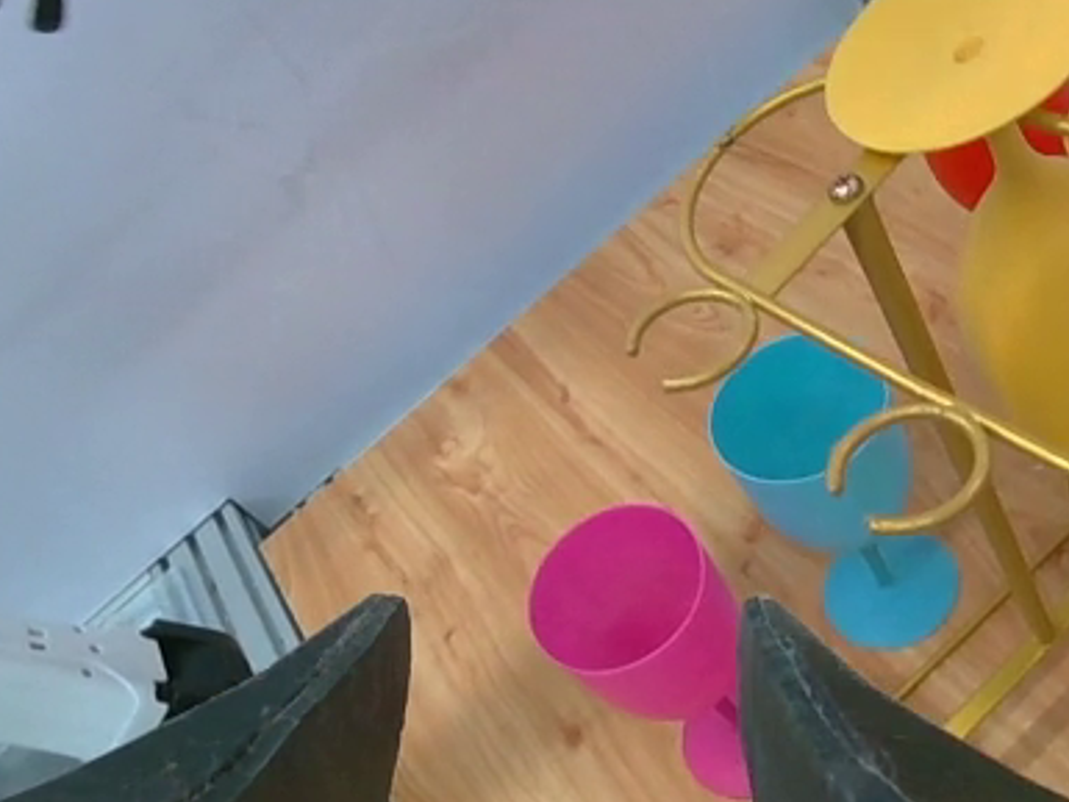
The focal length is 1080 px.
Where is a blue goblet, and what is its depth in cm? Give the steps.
Position in the image: (781, 409)
Edge pixels: (785, 531), (910, 448)
Apparent size = √((910 - 785)² + (531 - 448)²) = 150 px
Actual size ≈ 6.6 cm
Depth = focal length · actual size / apparent size = 1080 · 6.6 / 150 = 47.5 cm
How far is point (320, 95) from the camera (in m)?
0.779
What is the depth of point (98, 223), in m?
0.746
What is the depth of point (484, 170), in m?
0.874
